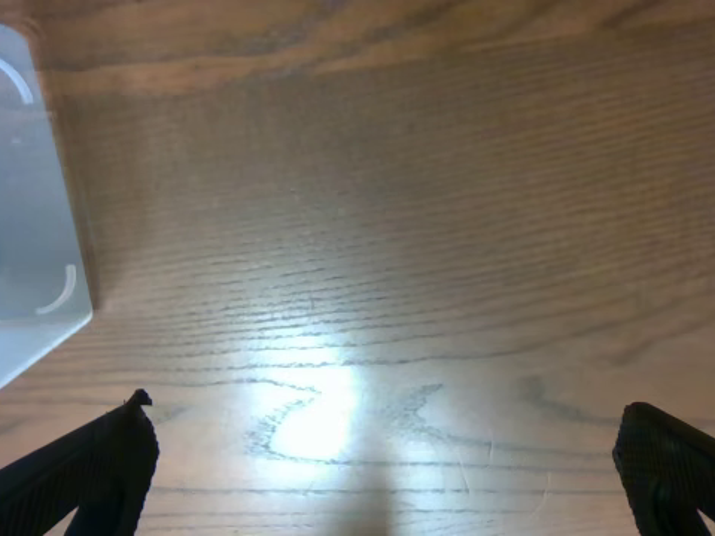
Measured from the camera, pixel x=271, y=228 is 27 cm away.
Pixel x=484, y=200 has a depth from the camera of 25 cm.
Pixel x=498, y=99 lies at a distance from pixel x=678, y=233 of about 12 cm.
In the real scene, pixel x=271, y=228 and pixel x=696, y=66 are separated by 23 cm, point to point.
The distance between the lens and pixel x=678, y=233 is 25 cm.
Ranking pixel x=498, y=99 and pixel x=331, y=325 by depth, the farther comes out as pixel x=331, y=325.
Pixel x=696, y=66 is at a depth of 22 cm.
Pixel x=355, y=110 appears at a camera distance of 25 cm.
